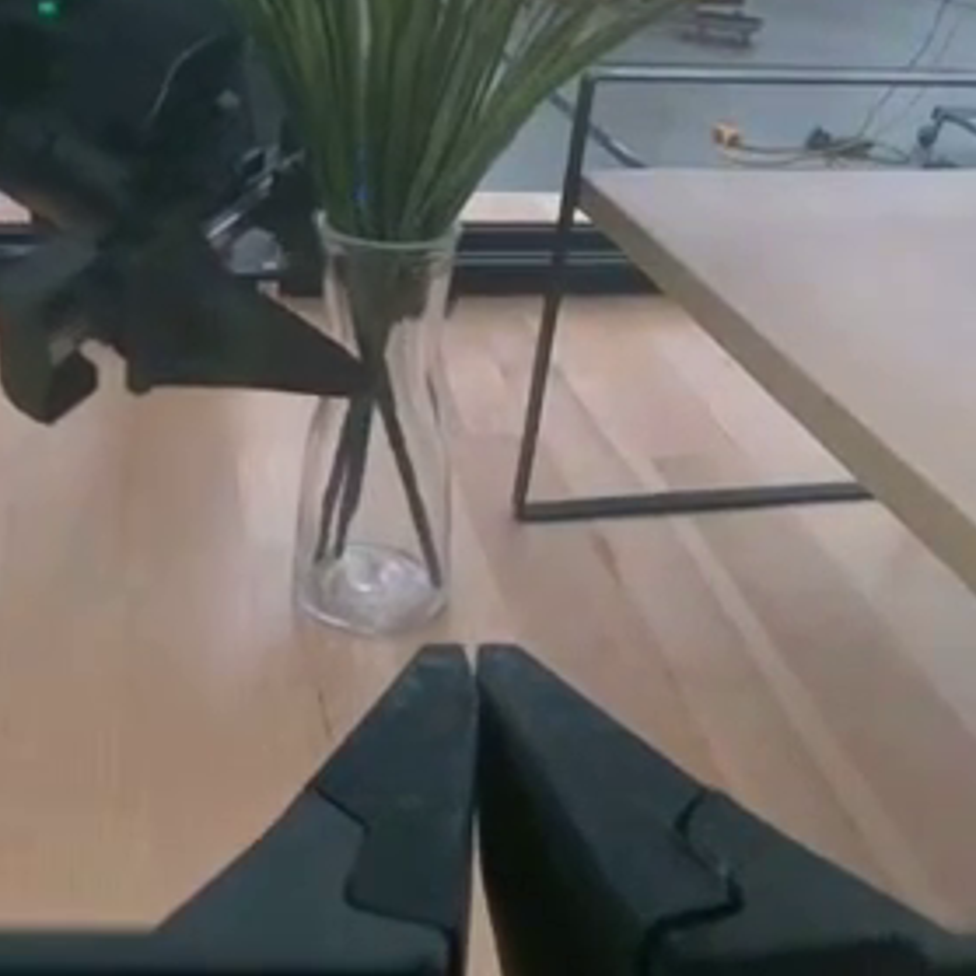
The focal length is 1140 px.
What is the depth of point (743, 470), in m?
0.517
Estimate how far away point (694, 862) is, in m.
0.066
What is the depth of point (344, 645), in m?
0.401
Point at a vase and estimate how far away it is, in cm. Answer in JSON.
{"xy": [379, 449], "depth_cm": 38.0}
